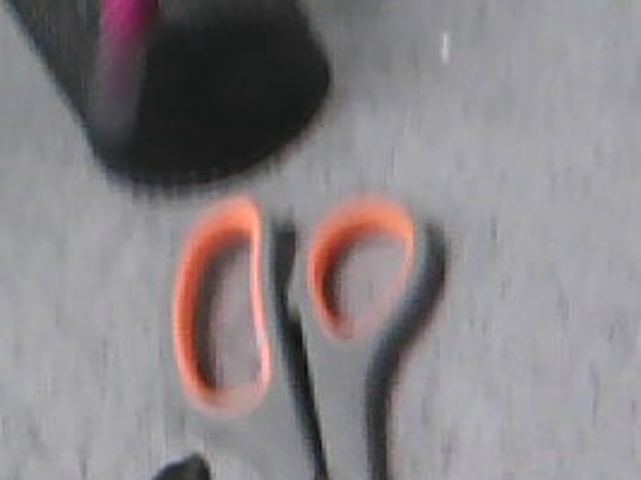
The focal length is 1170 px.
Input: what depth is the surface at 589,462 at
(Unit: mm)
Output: 275 millimetres
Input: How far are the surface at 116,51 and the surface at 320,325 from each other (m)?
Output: 0.103 metres
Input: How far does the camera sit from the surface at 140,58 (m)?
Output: 0.352 metres
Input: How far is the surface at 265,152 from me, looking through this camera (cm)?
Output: 37.8 centimetres
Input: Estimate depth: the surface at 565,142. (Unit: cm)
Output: 34.3 centimetres
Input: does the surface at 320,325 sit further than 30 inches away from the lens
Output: No
